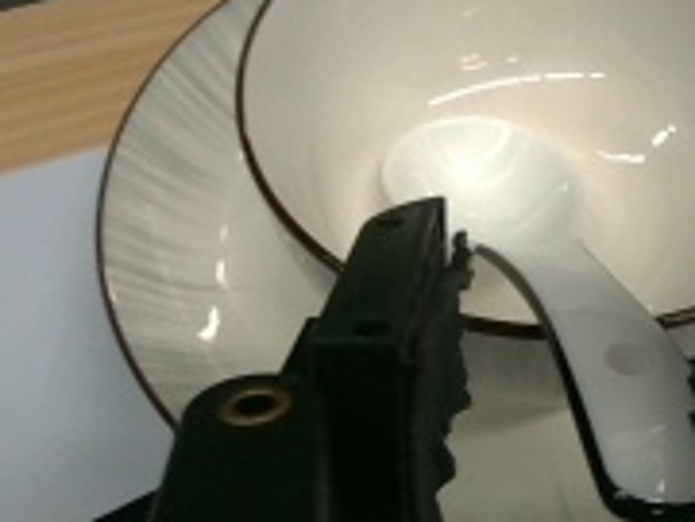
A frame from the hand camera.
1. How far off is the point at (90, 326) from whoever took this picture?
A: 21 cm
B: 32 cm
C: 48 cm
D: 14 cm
A
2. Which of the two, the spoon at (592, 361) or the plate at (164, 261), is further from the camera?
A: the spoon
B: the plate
B
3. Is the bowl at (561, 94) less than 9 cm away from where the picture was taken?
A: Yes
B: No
B
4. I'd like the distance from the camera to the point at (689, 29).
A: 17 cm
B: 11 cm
A
